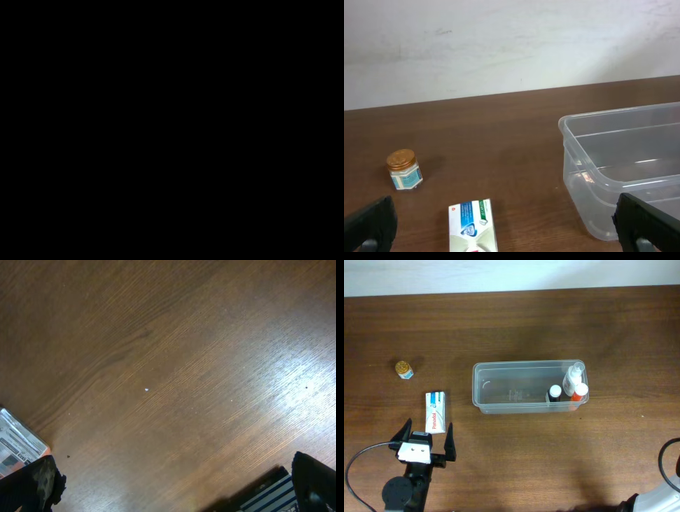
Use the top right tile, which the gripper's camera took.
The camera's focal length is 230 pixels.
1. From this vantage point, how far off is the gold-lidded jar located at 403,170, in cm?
roughly 31.1cm
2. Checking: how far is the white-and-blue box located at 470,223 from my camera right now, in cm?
roughly 24.9cm
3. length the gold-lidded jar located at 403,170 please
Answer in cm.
roughly 5.7cm
